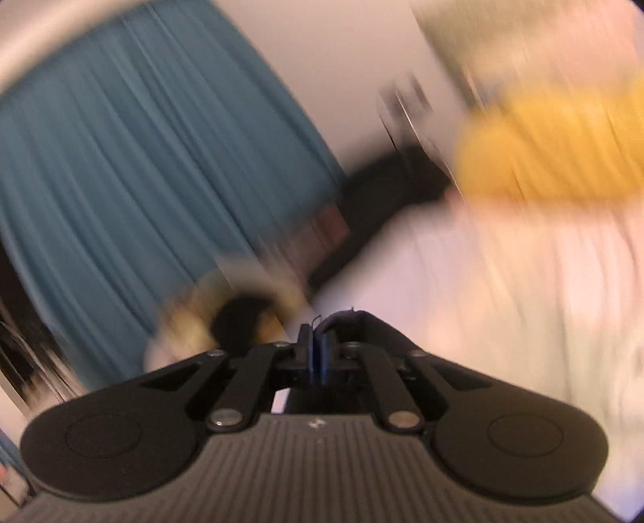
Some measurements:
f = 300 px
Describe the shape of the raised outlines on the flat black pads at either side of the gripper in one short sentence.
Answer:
The raised outlines are round.
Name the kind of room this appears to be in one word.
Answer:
Bedroom
please estimate depth for the blue curtain @ x=141, y=181
Answer:
Around 1179mm.
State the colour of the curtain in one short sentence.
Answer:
The curtain is blue.
